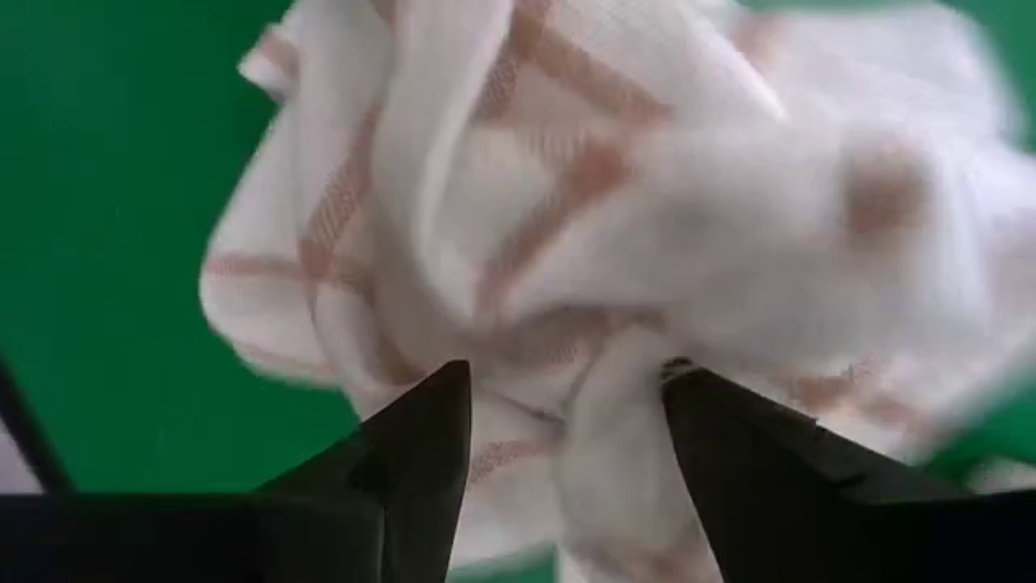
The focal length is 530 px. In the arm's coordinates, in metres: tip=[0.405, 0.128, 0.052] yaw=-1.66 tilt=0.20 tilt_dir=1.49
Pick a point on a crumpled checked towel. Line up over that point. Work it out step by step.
Crumpled checked towel: pixel (533, 308)
Going straight down, the gripper lands at: (578, 374)
Gap right in the picture ~ -0.010 m
Gap up in the picture ~ 0.015 m
Picture right, in the arm's axes = (cos(yaw), sin(yaw)) = (cos(-1.66), sin(-1.66)) = (-0.089, -0.996)
Picture up, in the arm's axes = (-sin(yaw), cos(yaw)) = (0.996, -0.089)
Move = gap right * picture right + gap up * picture up = -0.010 * (-0.089, -0.996) + 0.015 * (0.996, -0.089) = (0.016, 0.009) m
Target = tip + move = (0.405, 0.128) + (0.016, 0.009) = (0.421, 0.137) m
Distance to move = sqrt(0.016**2 + 0.009**2) = 0.018 m
Lined up to begin with (within 0.02 m)? 0.018 < 0.02, so yes
